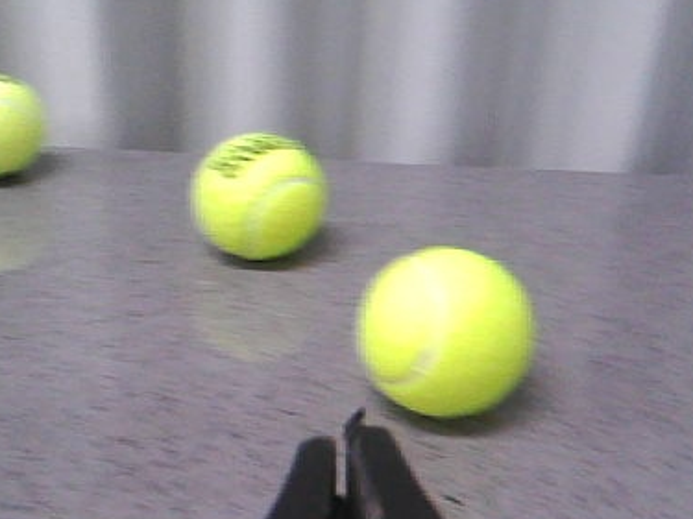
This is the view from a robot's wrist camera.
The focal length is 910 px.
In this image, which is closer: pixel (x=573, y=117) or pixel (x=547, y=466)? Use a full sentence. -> Of pixel (x=547, y=466) and pixel (x=573, y=117), the one nearer the lens is pixel (x=547, y=466).
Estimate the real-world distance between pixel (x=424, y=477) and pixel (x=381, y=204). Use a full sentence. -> The Euclidean distance from pixel (x=424, y=477) to pixel (x=381, y=204) measures 10.5 in.
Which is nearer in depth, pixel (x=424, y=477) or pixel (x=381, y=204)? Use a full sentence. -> Between pixel (x=381, y=204) and pixel (x=424, y=477), the nearer to the camera turns out to be pixel (x=424, y=477).
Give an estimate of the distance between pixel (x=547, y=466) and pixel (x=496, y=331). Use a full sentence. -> distance from pixel (x=547, y=466) to pixel (x=496, y=331) is roughly 2.1 in
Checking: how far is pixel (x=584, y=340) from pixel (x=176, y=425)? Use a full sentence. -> The direct distance between pixel (x=584, y=340) and pixel (x=176, y=425) works out to 7.6 in.
